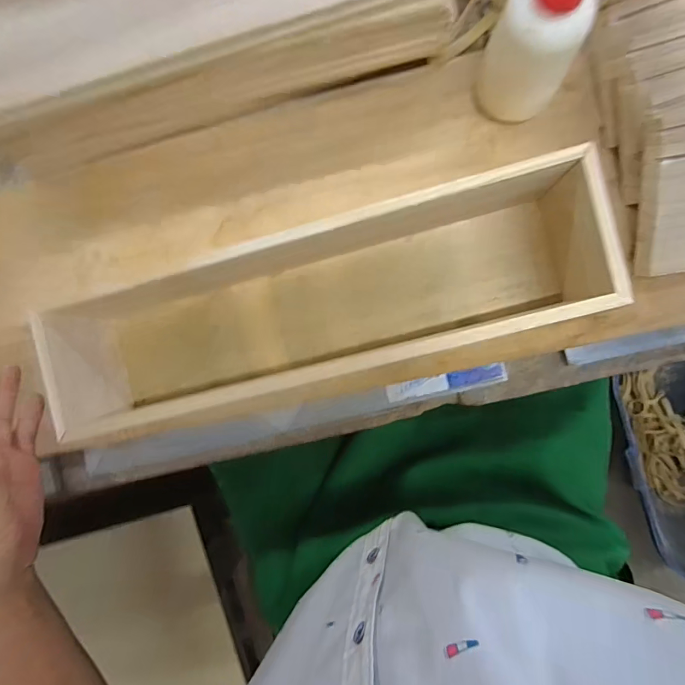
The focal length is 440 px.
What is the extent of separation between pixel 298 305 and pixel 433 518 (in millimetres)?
233

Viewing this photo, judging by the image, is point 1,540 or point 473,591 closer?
point 473,591

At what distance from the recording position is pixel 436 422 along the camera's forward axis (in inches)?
18.53

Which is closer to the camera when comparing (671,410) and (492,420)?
(492,420)

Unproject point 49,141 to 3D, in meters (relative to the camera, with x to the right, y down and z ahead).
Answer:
(-0.246, -0.170, 0.367)

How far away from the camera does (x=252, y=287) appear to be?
0.375 meters

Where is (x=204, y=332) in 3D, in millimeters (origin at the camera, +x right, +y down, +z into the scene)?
(-119, -9, 377)

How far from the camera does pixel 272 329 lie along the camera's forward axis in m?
0.376

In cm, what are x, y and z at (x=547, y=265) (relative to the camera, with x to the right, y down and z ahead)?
(16.2, -6.1, 34.5)

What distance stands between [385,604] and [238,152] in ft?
1.201

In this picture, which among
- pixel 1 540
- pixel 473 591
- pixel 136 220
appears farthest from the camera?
pixel 136 220

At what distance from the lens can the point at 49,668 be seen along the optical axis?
31.9cm

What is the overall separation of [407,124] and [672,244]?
9.01 inches

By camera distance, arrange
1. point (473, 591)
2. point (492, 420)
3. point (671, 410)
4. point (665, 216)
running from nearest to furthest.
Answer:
1. point (473, 591)
2. point (665, 216)
3. point (492, 420)
4. point (671, 410)

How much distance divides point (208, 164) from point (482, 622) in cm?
39.1

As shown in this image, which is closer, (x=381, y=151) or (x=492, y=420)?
(x=381, y=151)

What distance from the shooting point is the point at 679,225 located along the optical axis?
12.90 inches

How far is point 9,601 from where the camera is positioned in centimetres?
30.0

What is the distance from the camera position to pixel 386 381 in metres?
0.381

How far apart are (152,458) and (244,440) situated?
9.3 cm

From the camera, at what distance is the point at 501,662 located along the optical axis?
7.75 inches

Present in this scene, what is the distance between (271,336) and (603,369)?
28.6cm

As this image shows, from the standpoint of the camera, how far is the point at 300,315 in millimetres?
372
